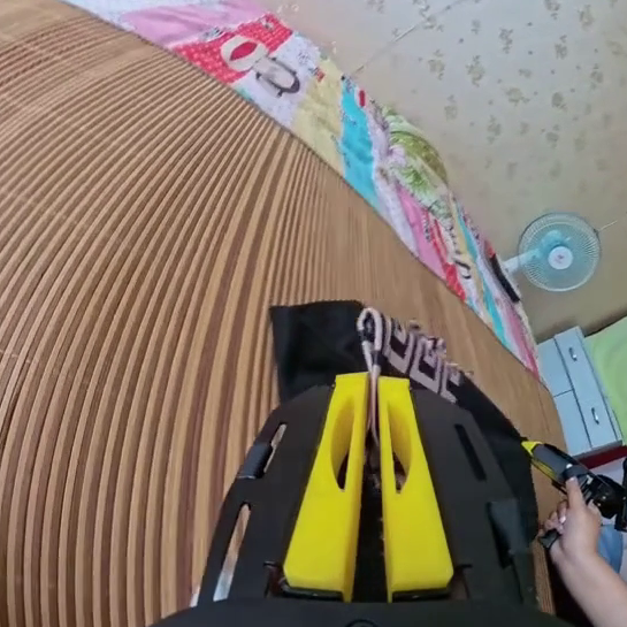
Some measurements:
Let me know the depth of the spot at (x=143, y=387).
About 0.170 m
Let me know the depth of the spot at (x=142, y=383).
About 0.170 m
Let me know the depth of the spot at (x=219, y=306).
About 0.236 m
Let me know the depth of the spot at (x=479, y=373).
About 0.565 m
